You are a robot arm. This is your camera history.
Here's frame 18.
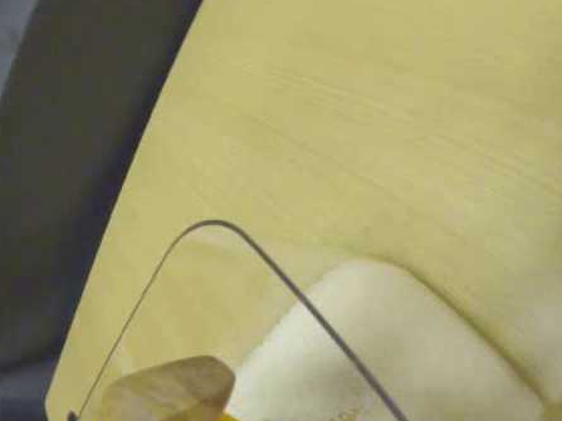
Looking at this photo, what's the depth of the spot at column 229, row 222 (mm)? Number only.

349

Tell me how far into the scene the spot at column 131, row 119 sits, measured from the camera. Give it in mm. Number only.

482

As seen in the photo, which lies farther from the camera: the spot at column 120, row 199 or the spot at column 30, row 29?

spot at column 120, row 199

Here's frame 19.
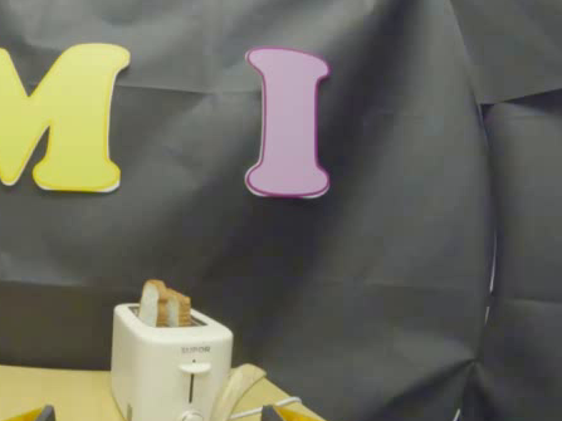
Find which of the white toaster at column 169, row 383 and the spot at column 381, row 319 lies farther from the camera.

spot at column 381, row 319

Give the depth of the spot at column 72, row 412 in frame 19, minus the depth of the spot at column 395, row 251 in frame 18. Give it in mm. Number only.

185

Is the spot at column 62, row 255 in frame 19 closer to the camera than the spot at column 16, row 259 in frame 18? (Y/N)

N

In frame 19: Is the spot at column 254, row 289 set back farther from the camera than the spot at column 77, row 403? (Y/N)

Y

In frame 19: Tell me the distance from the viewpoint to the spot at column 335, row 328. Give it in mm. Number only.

729

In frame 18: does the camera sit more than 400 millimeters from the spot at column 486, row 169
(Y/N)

N

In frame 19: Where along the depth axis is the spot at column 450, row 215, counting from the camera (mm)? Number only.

780

